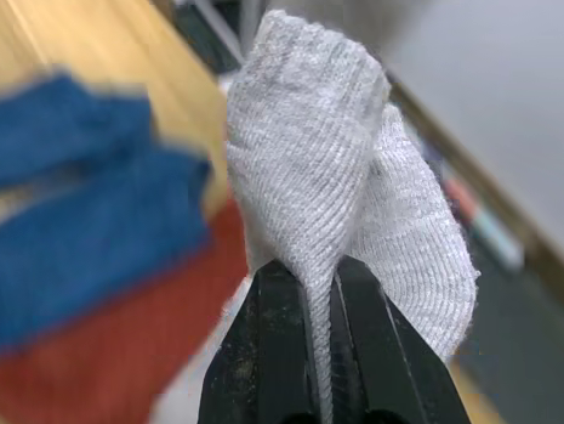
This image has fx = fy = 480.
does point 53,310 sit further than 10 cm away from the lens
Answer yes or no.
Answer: Yes
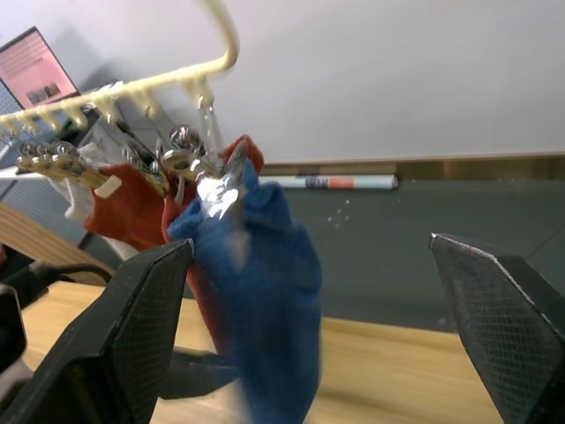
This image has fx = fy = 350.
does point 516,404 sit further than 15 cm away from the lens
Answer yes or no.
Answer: No
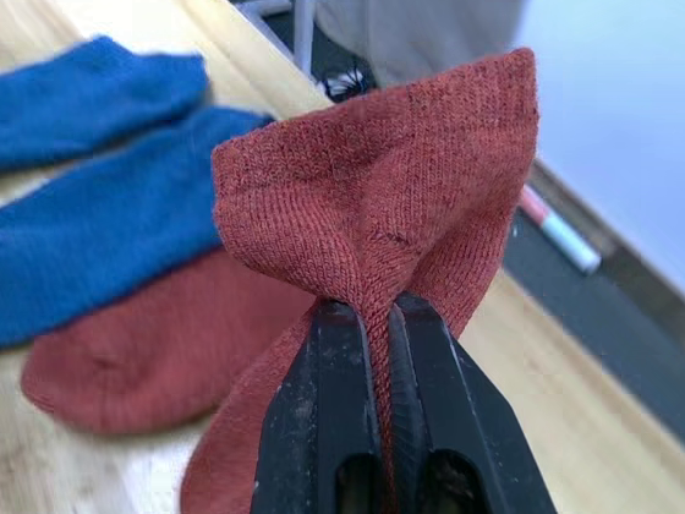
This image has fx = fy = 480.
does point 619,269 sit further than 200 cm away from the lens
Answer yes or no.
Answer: No
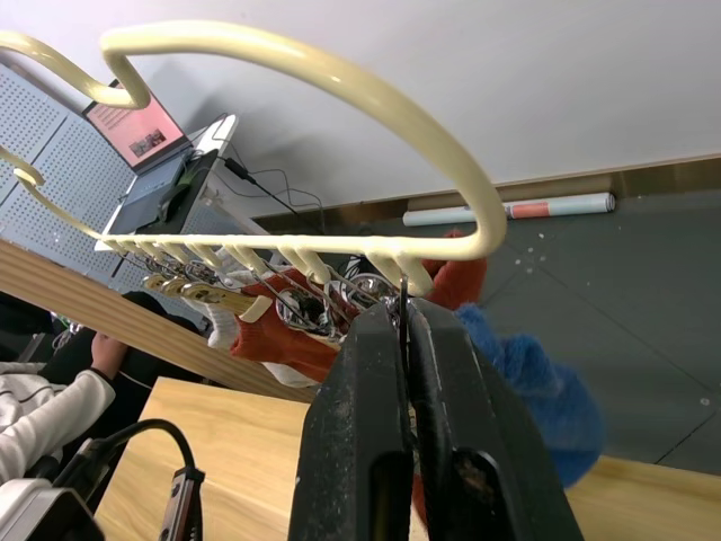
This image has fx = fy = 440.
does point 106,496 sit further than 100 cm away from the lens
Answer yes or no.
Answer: No
